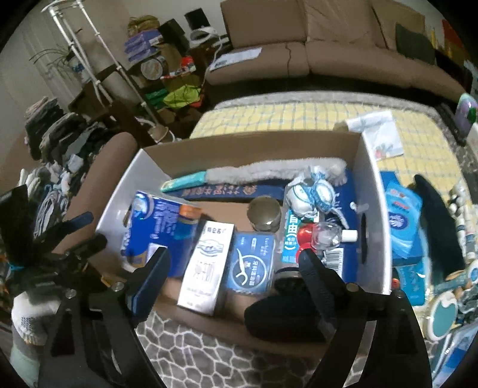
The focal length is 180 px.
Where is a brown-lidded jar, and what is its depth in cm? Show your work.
Location: (264, 213)
Opposite edges: (246, 212), (281, 215)
Size in the image = sqrt((281 - 246)**2 + (215 - 212)**2) = 35 px
True size ~ 4.9 cm
Depth = focal length * true size / size in the image = 180 * 4.9 / 35 = 25.2 cm
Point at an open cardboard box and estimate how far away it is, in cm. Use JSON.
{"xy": [370, 209], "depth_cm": 16.3}
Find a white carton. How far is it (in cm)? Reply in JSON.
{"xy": [206, 262], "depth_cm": 23.4}
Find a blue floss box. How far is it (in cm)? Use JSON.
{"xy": [252, 262], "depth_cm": 22.5}
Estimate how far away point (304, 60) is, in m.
0.704
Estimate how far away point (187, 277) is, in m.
0.227
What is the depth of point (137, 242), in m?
0.199
